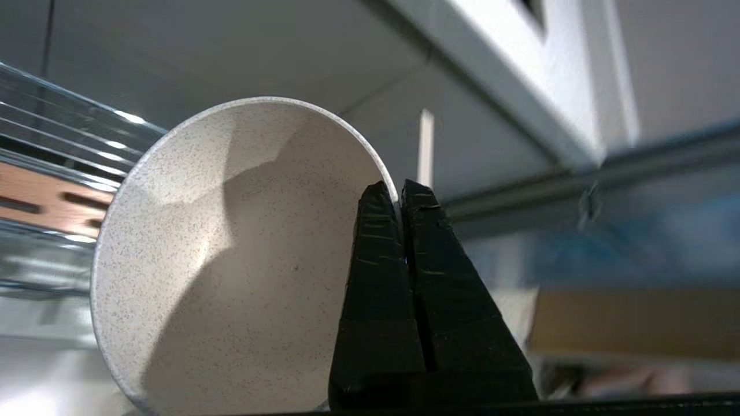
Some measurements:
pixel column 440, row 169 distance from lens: 660 millimeters
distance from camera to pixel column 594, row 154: 557 millimeters
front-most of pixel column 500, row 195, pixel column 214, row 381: pixel column 214, row 381
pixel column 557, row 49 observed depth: 524 millimeters
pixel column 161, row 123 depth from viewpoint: 590 millimeters
